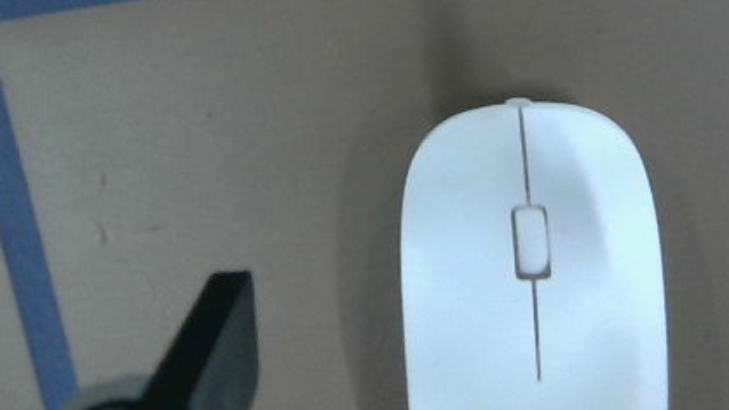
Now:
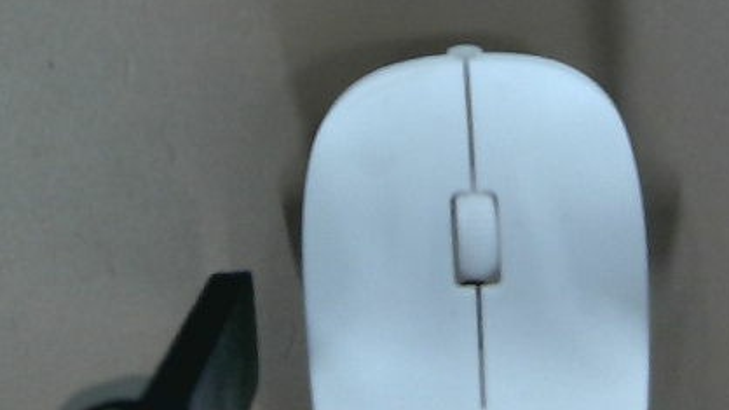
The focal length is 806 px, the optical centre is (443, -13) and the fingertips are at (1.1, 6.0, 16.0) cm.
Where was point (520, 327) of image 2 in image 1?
[566, 314]
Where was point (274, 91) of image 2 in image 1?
[375, 134]
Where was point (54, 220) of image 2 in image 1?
[203, 237]
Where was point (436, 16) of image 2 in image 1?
[496, 75]
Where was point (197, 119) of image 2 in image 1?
[317, 155]
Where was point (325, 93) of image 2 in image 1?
[415, 134]
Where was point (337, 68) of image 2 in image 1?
[423, 115]
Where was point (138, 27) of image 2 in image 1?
[275, 85]
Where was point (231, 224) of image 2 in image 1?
[340, 238]
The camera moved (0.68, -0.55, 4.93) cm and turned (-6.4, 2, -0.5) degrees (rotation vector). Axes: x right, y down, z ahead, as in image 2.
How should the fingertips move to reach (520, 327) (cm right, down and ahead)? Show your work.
Match in image 1: (566, 314)
Lens distortion: small
With the camera's turn undone = (566, 314) rotated by (6.4, -2, 0.5) degrees = (531, 213)
Shift in y = 213 - 327 = -114 px
Pixels from centre = 213 - (-13) = 226 px
Depth = (focal length * move down - pixels from centre * move ahead) / shift = (806 * (-0.55) - 226 * 4.93) / (-114) = (-443.3 - 1114.18) / (-114) = -1557.48 / (-114) = 13.7 cm
Right of the camera = (x - centre x) * depth / focal length = (520 - 443) * 13.7 / 806 = 1.3 cm
Down from the camera = (y - centre y) * depth / focal length = (327 - (-13)) * 13.7 / 806 = 5.8 cm
Offset = (right, down, depth) - fingertips = (1.3, 5.8, 13.7) - (1.1, 6.0, 16.0) = (0.2, -0.2, -2.3) cm
Is that point where the fingertips would close? yes
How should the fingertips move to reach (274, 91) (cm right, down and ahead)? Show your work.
Match in image 1: (375, 134)
Lens distortion: small
With the camera's turn undone = (375, 134) rotated by (6.4, -2, 0.5) degrees = (347, 42)
Shift in x = 347 - 274 = 73 px
Pixels from centre = 347 - 443 = -96 px
Depth = (focal length * move right - pixels from centre * move ahead) / shift = (806 * 0.68 - (-96) * 4.93) / 73 = (548.08 - (-473.28)) / 73 = 1021.36 / 73 = 14.0 cm
Right of the camera = (x - centre x) * depth / focal length = (274 - 443) * 14.0 / 806 = -2.9 cm
Down from the camera = (y - centre y) * depth / focal length = (91 - (-13)) * 14.0 / 806 = 1.8 cm
Offset = (right, down, depth) - fingertips = (-2.9, 1.8, 14.0) - (1.1, 6.0, 16.0) = (-4.0, -4.2, -2.0) cm
Is that point where the fingertips would close? no
